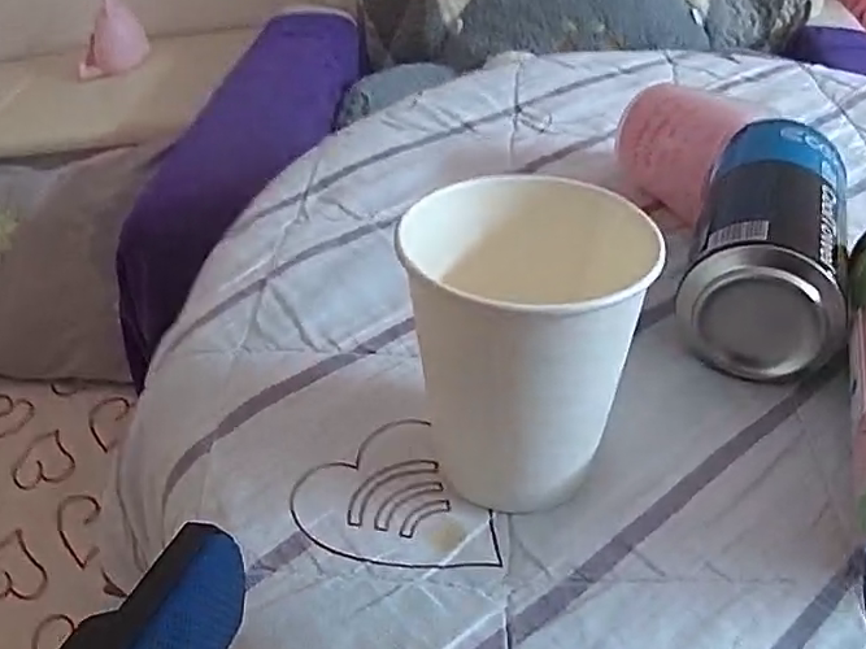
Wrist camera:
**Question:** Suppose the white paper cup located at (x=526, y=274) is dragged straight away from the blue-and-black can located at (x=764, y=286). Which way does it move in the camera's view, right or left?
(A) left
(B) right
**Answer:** A

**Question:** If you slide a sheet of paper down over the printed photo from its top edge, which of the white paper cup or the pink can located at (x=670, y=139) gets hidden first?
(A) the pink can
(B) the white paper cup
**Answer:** A

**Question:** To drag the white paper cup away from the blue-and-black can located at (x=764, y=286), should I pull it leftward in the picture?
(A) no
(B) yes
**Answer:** B

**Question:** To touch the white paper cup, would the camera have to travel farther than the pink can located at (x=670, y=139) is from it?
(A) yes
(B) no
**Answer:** B

